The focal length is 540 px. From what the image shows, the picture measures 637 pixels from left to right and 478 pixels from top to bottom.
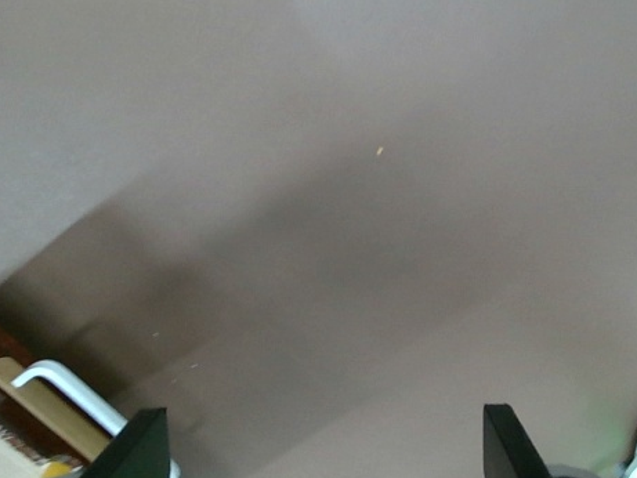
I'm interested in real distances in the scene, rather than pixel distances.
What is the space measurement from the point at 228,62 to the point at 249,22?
4.0cm

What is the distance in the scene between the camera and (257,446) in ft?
2.137

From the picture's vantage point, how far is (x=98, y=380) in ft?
2.042

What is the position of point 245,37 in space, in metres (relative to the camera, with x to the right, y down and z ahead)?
(-0.064, -0.177, 0.470)

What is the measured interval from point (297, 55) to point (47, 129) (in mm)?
243

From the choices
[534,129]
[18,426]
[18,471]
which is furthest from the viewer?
[18,471]

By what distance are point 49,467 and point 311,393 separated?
26.7 centimetres

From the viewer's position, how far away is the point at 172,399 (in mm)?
629

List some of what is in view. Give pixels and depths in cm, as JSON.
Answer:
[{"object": "handle", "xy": [84, 401], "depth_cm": 46.4}]

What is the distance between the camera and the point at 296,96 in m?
0.487

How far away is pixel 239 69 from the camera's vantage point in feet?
1.580

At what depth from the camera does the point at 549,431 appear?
0.625 meters

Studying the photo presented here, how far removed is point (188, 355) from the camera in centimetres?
60.4

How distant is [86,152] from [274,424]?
0.362 meters

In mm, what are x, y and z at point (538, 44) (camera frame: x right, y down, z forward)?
(196, -174, 457)

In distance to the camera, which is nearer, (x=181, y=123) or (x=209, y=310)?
(x=181, y=123)

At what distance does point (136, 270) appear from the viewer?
1.856 ft

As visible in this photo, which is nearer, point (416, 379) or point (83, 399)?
point (83, 399)
